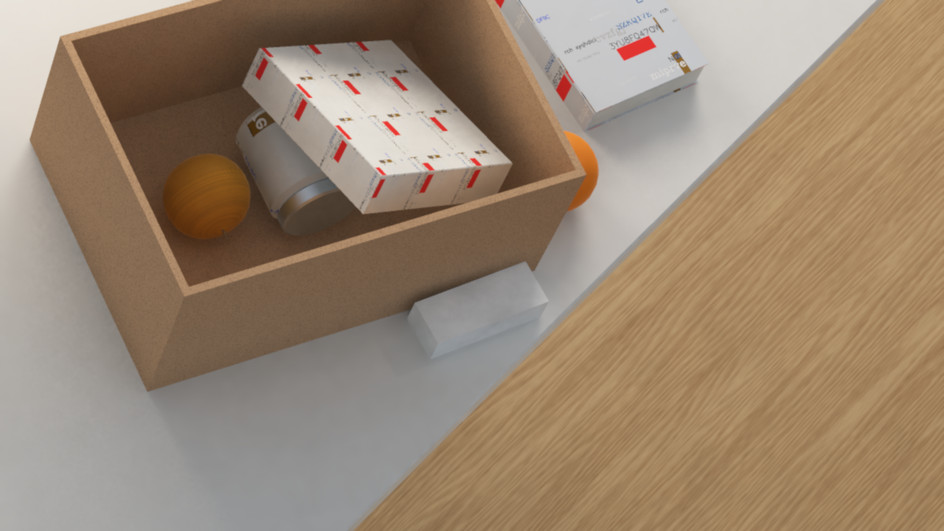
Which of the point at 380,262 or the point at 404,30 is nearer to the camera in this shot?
the point at 380,262

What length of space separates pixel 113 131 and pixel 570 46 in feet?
1.684

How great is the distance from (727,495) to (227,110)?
98.1 centimetres

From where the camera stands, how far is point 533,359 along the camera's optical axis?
4.207m

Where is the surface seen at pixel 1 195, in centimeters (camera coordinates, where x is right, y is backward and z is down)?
(-40.6, -333.3, -6.0)

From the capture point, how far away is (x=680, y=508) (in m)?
4.161

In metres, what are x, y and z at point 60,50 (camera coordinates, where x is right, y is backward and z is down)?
(-0.345, -3.235, -0.180)

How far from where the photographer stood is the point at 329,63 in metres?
3.343

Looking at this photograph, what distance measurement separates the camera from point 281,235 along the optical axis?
3381 mm

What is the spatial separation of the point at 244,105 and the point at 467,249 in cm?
26.5

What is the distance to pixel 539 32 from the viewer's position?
3.519m

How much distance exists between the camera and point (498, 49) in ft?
11.018

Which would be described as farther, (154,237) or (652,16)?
(652,16)

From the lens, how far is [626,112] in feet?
11.612

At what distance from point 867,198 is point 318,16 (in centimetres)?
119.5

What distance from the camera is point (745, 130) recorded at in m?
3.565

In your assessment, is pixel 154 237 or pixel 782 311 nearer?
pixel 154 237
